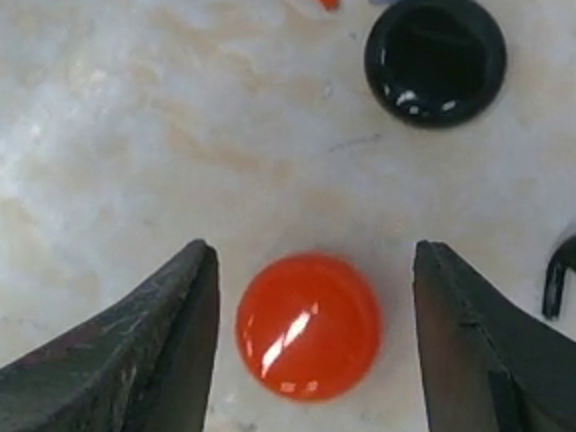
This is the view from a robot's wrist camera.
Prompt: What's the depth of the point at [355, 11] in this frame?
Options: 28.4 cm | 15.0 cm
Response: 28.4 cm

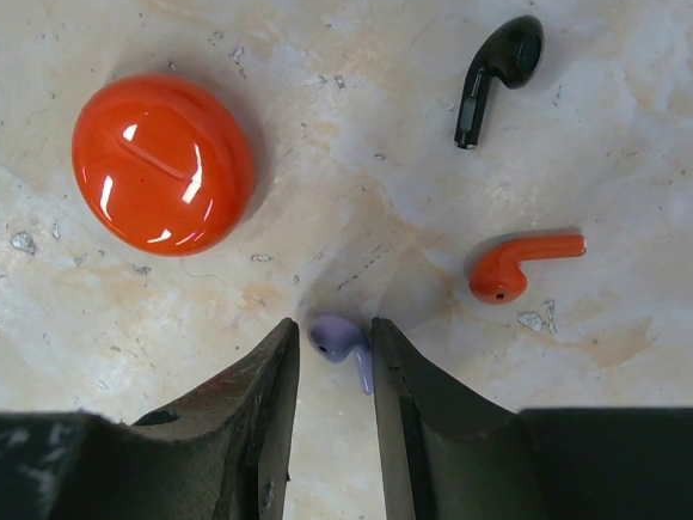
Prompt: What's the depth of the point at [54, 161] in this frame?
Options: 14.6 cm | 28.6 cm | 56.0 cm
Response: 14.6 cm

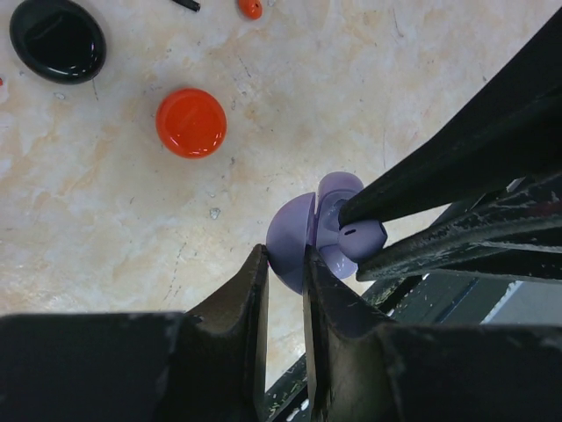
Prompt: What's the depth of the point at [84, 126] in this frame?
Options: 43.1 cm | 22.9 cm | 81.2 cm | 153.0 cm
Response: 22.9 cm

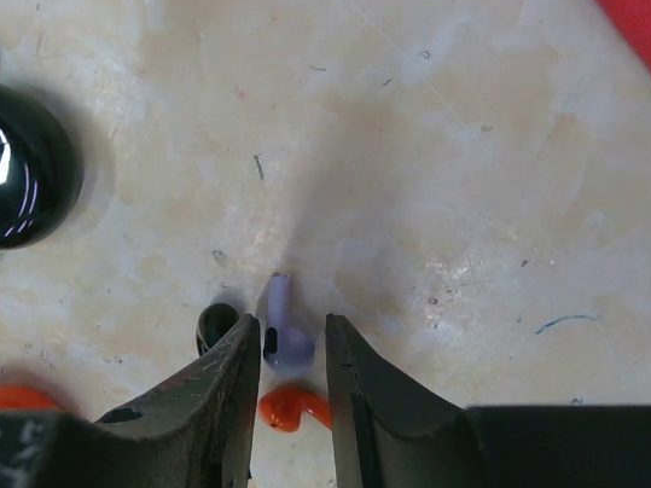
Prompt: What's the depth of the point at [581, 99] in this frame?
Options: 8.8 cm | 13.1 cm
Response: 13.1 cm

